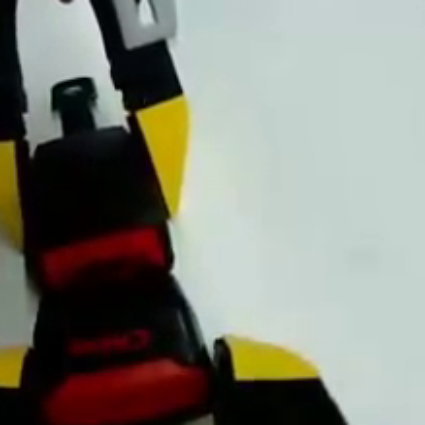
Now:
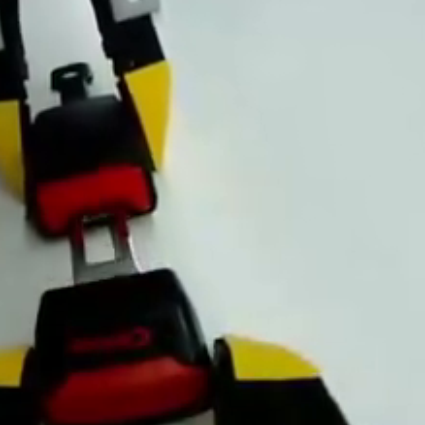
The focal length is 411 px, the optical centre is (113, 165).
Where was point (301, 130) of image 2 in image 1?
[328, 167]
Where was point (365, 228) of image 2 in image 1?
[397, 284]
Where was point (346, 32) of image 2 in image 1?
[369, 48]
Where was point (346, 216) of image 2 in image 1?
[377, 270]
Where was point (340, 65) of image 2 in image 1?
[366, 87]
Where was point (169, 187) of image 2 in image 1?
[184, 236]
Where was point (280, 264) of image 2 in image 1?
[305, 330]
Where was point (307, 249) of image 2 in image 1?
[335, 311]
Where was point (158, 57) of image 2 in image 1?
[174, 91]
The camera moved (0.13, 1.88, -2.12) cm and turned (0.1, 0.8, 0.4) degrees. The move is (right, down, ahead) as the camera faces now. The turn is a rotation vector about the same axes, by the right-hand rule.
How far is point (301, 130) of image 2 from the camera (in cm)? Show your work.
In image 1: (328, 167)
Lens distortion: too large to triangulate
Depth by eye ≈ 20.2 cm
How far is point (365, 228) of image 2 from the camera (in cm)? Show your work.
In image 1: (397, 284)
Lens distortion: too large to triangulate
Depth by eye ≈ 14.9 cm
